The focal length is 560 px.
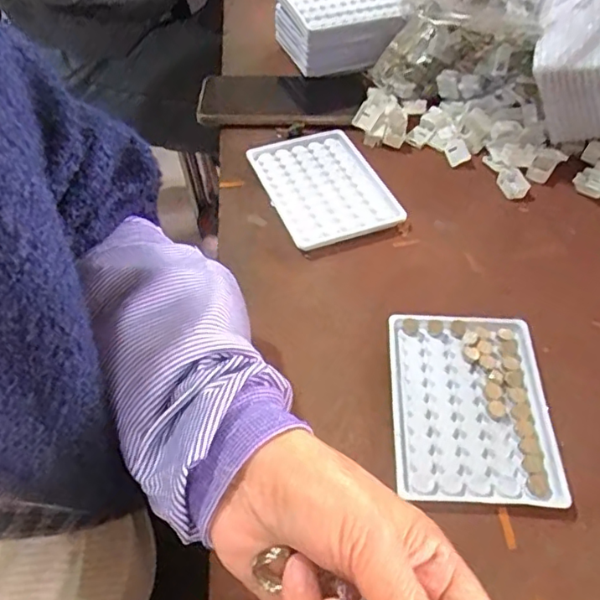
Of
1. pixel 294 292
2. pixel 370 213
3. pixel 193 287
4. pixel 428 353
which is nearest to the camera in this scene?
pixel 193 287

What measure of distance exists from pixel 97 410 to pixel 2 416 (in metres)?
0.04

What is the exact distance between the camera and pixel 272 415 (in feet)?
0.81

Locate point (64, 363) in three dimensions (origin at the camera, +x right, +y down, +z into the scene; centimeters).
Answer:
(-10.3, 2.8, 24.5)

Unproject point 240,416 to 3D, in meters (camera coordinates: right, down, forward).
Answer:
(-0.026, 0.051, 0.245)

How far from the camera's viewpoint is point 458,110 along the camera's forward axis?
557 millimetres

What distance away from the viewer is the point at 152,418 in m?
0.26

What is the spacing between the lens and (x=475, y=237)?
0.46m

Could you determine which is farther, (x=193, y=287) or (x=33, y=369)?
(x=193, y=287)

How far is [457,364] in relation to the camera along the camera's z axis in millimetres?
374

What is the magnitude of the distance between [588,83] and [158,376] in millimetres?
414

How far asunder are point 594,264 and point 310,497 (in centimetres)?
33.6

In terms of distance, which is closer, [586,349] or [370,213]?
[586,349]

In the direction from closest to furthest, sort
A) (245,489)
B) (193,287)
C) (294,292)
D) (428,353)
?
(245,489) < (193,287) < (428,353) < (294,292)

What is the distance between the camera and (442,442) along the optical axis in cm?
33.7

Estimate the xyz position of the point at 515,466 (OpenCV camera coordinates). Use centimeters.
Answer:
(12.6, 9.7, 32.8)

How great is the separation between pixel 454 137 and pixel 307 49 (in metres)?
0.18

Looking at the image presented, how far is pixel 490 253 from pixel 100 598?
0.37 meters

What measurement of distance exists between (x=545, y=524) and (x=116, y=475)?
0.23 m

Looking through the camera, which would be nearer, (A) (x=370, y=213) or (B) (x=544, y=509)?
(B) (x=544, y=509)

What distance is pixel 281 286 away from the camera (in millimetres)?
429

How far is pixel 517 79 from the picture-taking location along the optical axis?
551 mm

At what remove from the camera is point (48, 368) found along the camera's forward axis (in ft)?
0.79
